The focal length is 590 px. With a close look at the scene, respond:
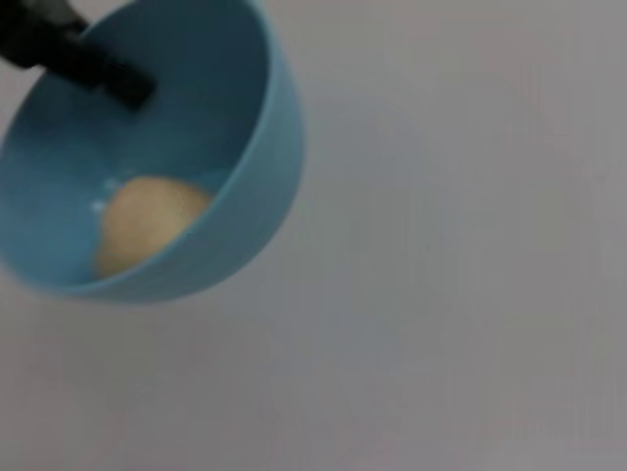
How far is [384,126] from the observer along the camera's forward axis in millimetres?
427

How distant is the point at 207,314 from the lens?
463 millimetres

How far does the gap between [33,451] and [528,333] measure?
0.409m

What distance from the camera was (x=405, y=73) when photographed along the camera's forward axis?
0.423 metres

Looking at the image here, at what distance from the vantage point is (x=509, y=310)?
41.2cm

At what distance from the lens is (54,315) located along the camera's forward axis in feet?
1.615

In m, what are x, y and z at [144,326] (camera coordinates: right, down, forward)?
(-0.140, 0.071, 0.475)

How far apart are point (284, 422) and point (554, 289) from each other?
0.721ft

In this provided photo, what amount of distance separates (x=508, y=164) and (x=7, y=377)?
1.433ft

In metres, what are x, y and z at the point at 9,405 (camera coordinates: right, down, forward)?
(-0.262, 0.142, 0.504)

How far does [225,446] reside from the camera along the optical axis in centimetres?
46.8

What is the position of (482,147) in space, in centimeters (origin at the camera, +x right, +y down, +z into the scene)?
(11.2, -6.2, 41.2)

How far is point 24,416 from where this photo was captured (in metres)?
0.501

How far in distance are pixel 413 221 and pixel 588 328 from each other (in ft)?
0.445

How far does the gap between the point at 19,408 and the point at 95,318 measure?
10.7 centimetres

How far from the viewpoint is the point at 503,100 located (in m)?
0.408

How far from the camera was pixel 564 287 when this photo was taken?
1.322 ft

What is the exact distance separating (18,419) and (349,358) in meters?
0.289
